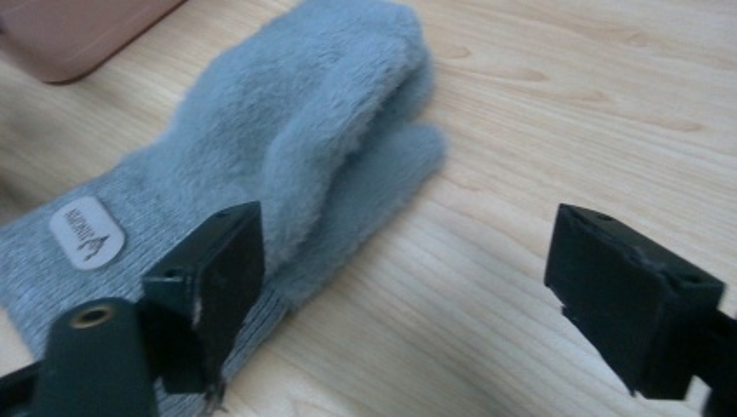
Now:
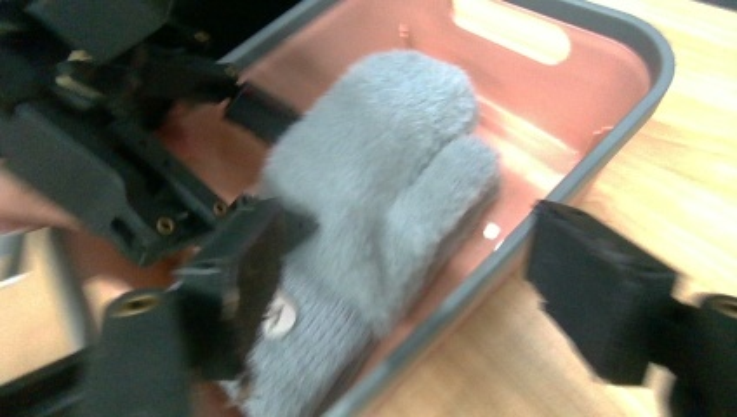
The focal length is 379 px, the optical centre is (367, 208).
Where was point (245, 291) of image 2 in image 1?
on the gripper
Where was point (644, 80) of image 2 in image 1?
out of view
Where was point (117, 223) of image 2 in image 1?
moved
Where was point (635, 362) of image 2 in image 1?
on the gripper
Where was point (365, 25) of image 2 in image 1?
out of view
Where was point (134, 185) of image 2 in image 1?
moved
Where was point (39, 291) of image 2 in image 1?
out of view
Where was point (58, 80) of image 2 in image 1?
out of view
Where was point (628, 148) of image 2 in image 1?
out of view
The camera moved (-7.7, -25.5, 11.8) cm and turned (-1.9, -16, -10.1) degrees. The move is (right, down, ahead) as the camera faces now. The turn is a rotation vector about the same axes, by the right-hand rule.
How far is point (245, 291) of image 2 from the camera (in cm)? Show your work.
Same point in image 1: it moves with the camera, so can't triangulate
Depth ~ 7.3 cm
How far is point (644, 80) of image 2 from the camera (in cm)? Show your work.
Same point in image 1: out of view, so can't triangulate
Depth ~ 16.7 cm
